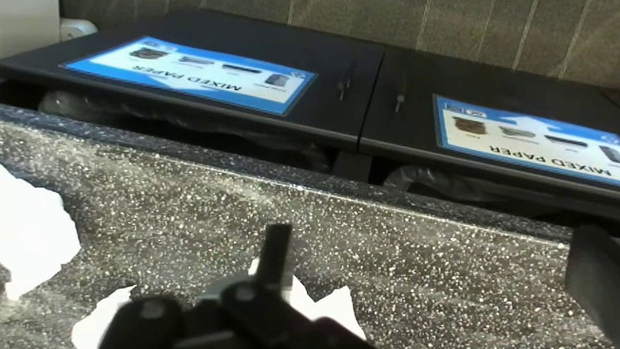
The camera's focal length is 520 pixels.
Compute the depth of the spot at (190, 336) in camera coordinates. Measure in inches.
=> 4.3 in
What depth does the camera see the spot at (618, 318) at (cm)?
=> 12.9 cm
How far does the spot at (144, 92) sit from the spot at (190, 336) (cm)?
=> 55.9 cm
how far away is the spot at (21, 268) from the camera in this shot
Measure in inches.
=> 18.5 in
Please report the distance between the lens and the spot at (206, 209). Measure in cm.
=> 45.8 cm
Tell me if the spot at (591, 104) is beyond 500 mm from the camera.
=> yep
